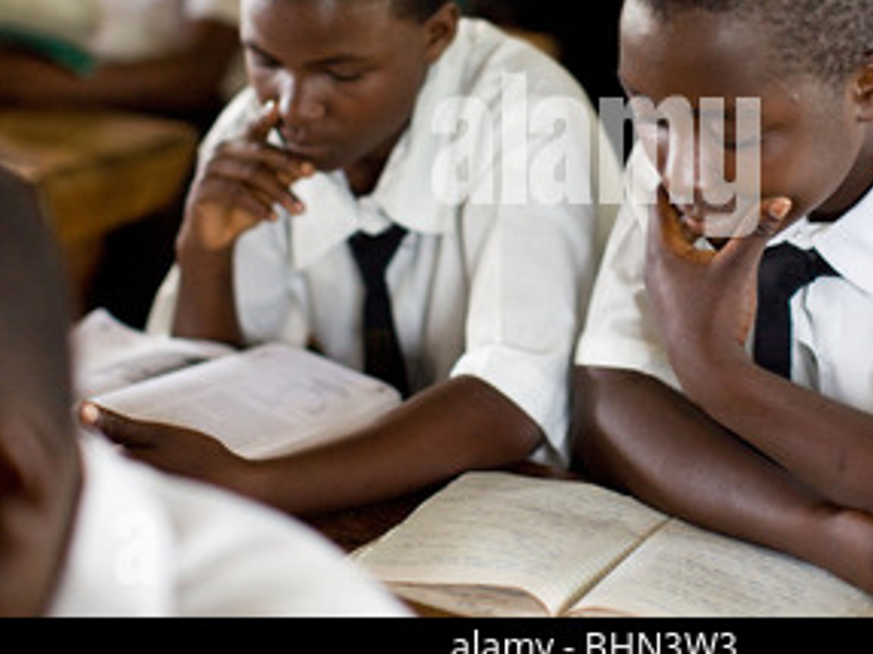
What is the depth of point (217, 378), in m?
1.405
